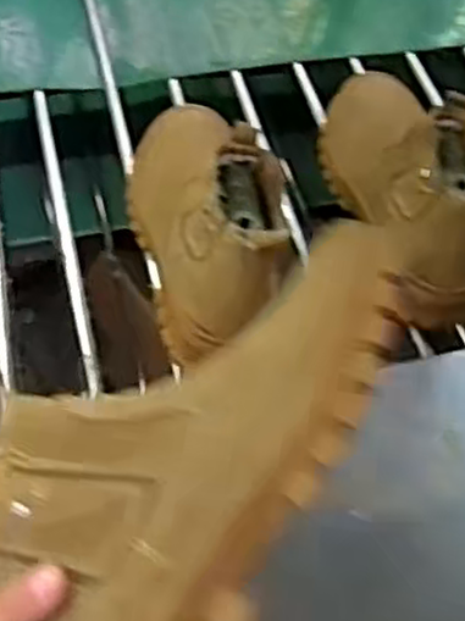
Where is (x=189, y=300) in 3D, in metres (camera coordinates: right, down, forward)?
(-0.035, -0.008, 0.728)

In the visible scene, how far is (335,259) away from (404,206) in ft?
1.233

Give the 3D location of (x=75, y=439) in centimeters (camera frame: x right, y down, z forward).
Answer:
(-7.5, 6.1, 43.8)

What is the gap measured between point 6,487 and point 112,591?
0.233ft

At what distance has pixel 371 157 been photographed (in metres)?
0.850

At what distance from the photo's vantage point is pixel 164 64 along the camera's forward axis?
0.996 meters

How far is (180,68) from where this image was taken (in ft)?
3.265

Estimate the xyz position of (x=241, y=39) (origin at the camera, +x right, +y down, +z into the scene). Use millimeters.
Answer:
(10, -321, 1035)

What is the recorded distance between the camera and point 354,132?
0.886m

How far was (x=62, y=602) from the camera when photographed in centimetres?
41.9

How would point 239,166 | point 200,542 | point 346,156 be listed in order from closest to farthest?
1. point 200,542
2. point 239,166
3. point 346,156

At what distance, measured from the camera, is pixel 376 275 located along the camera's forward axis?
43.0cm

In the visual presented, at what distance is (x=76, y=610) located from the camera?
0.418 meters

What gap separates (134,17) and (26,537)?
2.524 feet

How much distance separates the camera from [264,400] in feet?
1.390

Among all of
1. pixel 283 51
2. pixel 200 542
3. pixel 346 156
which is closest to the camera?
pixel 200 542

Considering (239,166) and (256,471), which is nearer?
(256,471)

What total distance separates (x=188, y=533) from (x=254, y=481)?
0.122 feet

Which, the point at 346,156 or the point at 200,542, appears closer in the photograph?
the point at 200,542

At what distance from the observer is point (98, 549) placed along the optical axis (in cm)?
42.0

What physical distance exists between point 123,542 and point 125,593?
0.070 ft
